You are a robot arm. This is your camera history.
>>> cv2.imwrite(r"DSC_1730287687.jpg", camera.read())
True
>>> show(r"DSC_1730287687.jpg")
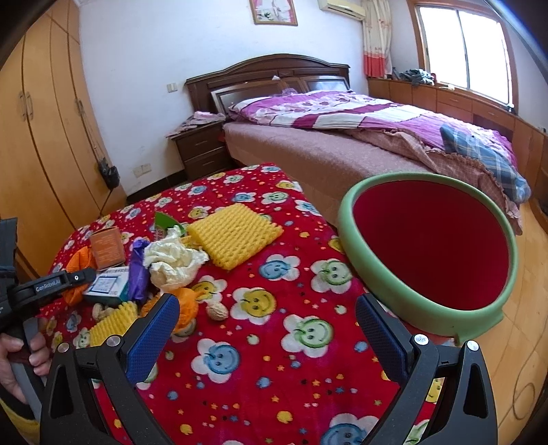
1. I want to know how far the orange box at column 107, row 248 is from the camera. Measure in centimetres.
22.1
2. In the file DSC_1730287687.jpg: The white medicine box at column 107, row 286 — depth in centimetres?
19.3
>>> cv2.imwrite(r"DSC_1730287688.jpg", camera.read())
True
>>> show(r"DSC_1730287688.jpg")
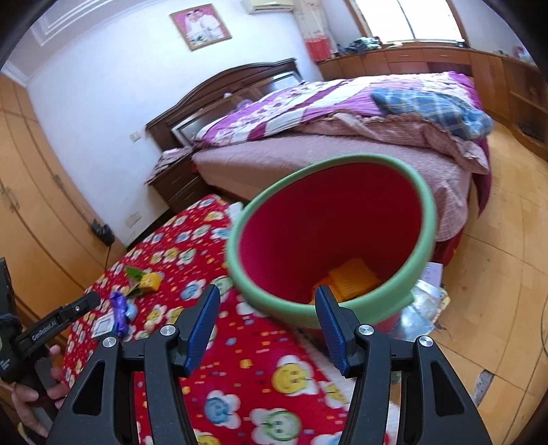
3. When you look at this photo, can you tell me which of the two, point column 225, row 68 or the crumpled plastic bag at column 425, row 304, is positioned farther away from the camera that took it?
point column 225, row 68
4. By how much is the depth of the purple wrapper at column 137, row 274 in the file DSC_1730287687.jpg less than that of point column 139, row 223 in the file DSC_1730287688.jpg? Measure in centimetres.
169.1
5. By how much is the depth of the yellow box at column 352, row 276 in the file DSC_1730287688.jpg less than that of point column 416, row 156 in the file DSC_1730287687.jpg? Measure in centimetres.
14.2
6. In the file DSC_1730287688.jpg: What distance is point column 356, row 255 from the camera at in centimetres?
40.8
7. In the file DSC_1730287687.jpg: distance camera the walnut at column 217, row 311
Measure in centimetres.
16.5
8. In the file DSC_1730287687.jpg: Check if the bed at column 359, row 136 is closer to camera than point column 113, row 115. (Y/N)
Y
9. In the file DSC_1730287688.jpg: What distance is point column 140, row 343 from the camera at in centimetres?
6.7
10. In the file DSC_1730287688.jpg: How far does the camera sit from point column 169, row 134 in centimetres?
176.0
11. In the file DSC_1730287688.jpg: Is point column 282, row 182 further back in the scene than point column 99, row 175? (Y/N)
N
